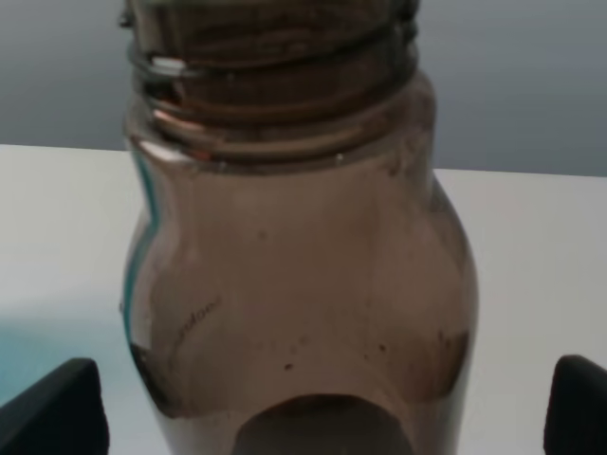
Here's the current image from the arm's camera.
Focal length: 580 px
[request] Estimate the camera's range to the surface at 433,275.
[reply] Around 13 in.
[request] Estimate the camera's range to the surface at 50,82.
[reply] Around 23 in.
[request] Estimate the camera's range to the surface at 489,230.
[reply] Around 14 in.
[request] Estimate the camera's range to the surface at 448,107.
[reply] Around 20 in.
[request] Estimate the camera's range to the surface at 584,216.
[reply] Around 14 in.
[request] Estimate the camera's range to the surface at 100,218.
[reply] Around 15 in.
